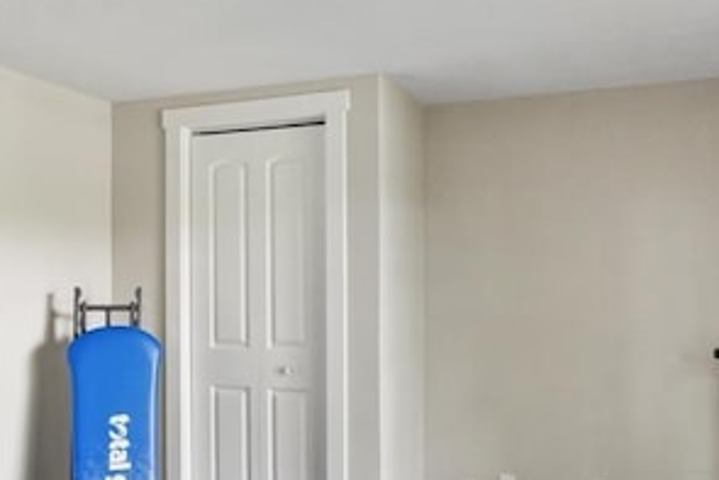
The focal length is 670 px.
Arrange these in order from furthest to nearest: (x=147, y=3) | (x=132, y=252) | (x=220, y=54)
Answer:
(x=132, y=252) → (x=220, y=54) → (x=147, y=3)

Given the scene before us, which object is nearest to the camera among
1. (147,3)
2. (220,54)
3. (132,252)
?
(147,3)

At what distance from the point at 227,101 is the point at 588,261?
6.38 ft

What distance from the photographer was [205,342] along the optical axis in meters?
3.45

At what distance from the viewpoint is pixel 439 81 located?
326 centimetres

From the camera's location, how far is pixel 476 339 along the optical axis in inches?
135

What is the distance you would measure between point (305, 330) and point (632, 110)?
1.90 m

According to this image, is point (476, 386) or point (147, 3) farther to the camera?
point (476, 386)

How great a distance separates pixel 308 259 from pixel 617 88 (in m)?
1.71

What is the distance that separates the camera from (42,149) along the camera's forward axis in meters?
3.33

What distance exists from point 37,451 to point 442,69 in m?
2.59

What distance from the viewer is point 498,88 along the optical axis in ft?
11.0

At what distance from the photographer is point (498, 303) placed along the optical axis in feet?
11.2

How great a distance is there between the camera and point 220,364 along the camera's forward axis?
3401mm

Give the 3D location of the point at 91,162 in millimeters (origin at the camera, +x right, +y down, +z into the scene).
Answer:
(-1362, -373, 3591)

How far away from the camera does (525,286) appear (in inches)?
133

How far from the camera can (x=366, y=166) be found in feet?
10.2

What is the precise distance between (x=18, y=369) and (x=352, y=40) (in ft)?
6.84

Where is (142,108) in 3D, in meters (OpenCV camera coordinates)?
(-1.11, -0.65, 3.66)

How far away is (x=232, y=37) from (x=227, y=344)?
147cm

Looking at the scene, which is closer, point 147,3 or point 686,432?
point 147,3

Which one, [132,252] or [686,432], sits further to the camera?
[132,252]

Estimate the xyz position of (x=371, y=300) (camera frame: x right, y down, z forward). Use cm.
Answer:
(6, 29, 304)
